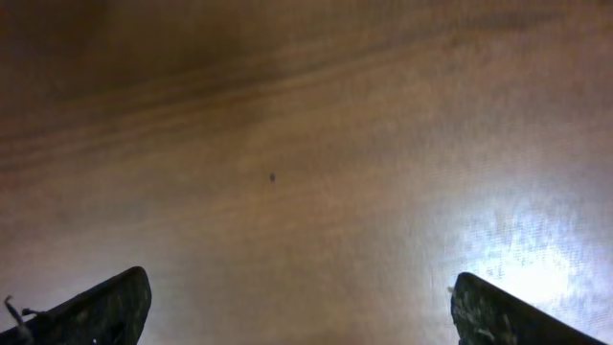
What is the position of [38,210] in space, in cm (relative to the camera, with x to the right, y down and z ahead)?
(-20.9, 3.0, 24.3)

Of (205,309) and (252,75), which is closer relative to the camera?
(252,75)

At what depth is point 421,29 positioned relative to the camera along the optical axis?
7.80 inches

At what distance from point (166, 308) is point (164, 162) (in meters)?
0.12

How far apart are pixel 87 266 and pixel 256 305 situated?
140 mm

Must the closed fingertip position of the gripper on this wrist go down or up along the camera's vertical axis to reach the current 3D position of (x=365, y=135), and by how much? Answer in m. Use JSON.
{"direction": "up", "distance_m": 0.060}

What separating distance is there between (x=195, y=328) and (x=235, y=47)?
217mm

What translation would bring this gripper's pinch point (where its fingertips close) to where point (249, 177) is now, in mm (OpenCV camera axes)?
(-39, -31, 129)

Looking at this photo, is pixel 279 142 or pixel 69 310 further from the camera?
pixel 279 142

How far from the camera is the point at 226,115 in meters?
0.22

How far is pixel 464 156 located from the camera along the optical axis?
209 millimetres

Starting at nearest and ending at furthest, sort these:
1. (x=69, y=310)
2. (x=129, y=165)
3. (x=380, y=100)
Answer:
(x=69, y=310)
(x=380, y=100)
(x=129, y=165)

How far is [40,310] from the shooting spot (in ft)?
0.85

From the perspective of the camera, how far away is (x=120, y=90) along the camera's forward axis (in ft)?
0.73

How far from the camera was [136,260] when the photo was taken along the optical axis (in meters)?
0.24

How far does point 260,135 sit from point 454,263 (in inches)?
6.52

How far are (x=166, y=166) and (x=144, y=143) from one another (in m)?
0.02

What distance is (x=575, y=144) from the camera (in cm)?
20.2

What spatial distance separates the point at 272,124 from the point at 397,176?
0.309 feet

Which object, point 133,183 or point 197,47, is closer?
point 197,47

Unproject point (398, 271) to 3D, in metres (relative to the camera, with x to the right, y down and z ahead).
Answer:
(0.069, 0.073, 0.226)

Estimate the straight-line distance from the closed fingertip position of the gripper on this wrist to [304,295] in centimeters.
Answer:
15.2

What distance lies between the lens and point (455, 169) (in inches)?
8.29

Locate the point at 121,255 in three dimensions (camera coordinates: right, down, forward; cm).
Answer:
(-14.4, 6.6, 24.3)

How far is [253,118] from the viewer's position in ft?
0.71

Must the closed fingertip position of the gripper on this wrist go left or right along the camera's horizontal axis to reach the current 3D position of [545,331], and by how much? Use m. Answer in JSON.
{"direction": "right", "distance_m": 0.048}

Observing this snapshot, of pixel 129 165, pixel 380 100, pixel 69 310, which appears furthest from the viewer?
pixel 129 165
